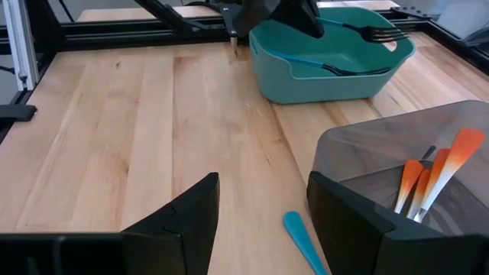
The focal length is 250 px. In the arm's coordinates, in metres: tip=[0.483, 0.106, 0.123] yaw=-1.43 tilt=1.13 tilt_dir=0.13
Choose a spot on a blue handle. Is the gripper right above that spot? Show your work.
Blue handle: at (306, 241)
Going straight down, the gripper lands at: (252, 274)
Error right in the image: about 0.050 m
Error up in the image: about 0.027 m
Image right, in the arm's axes = (cos(yaw), sin(yaw)) = (cos(-1.43), sin(-1.43)) = (0.140, -0.990)
Image up, in the arm's axes = (-sin(yaw), cos(yaw)) = (0.990, 0.140)
Move = error right * image right + error up * image up = 0.050 * (0.140, -0.990) + 0.027 * (0.990, 0.140) = (0.034, -0.046) m
New position = tip + move = (0.483, 0.106) + (0.034, -0.046) = (0.517, 0.060) m
Length of the move = sqrt(0.034^2 + (-0.046)^2) = 0.057 m
Lined up (within 0.02 m)? 0.057 >= 0.02, so no
